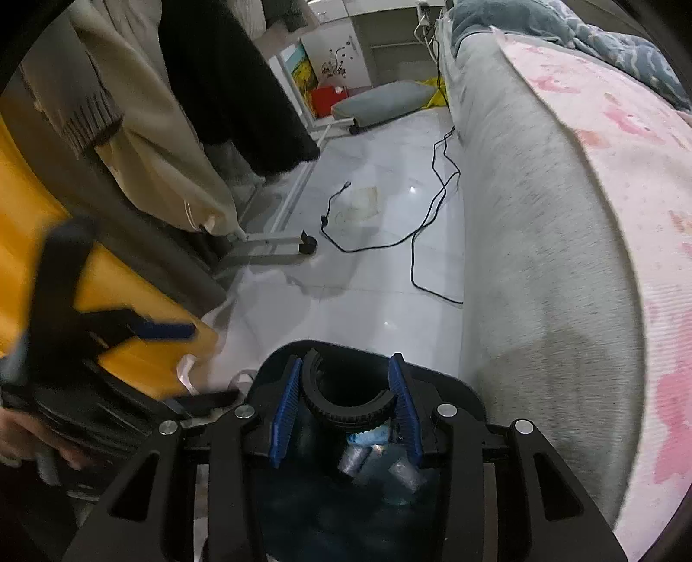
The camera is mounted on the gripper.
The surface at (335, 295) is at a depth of 60.9 cm.
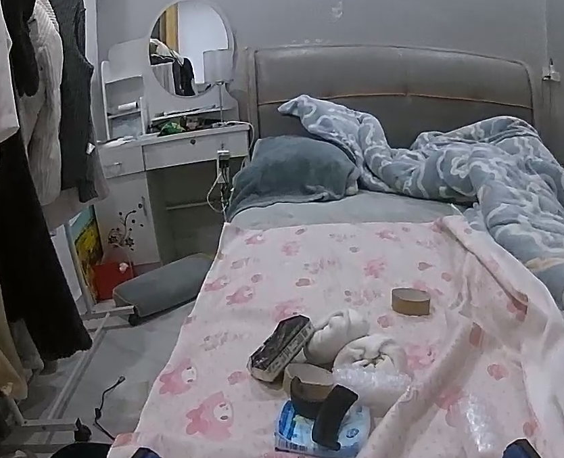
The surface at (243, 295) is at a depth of 61.9 cm.
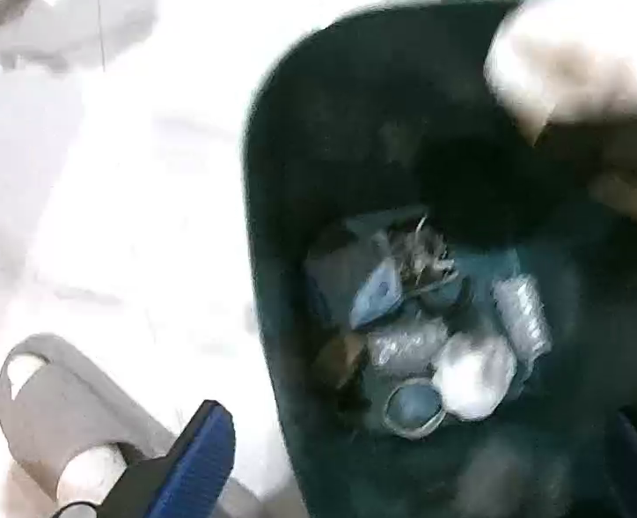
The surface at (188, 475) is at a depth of 9.4 cm.
